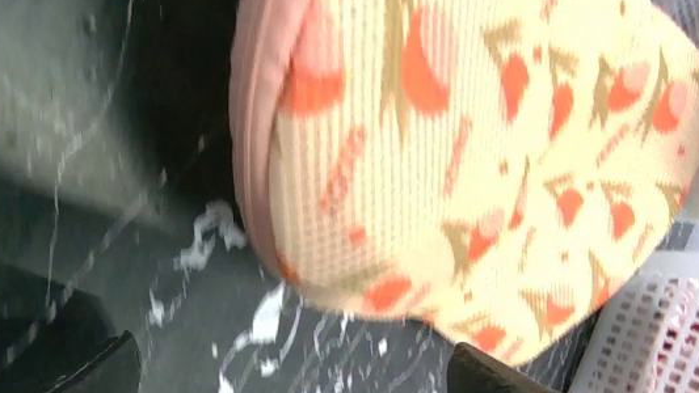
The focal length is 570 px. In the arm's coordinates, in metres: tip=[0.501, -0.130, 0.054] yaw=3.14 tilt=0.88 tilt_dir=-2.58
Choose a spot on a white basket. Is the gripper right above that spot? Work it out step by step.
White basket: pixel (683, 322)
Going straight down, the gripper lands at: (203, 307)
Offset right in the picture ≈ 0.391 m
Offset up in the picture ≈ -0.137 m
Picture right, in the arm's axes = (cos(yaw), sin(yaw)) = (cos(3.14), sin(3.14)) = (-1.000, 0.002)
Picture up, in the arm's axes = (-sin(yaw), cos(yaw)) = (-0.002, -1.000)
Move = offset right × picture right + offset up × picture up = 0.391 × (-1.000, 0.002) + (-0.137) × (-0.002, -1.000) = (-0.391, 0.138) m
Target = tip + move = (0.501, -0.130) + (-0.391, 0.138) = (0.110, 0.008) m
Length of the move = √((-0.391)² + 0.138²) = 0.415 m
Lined up (within 0.02 m)? 0.415 ≥ 0.02, so no
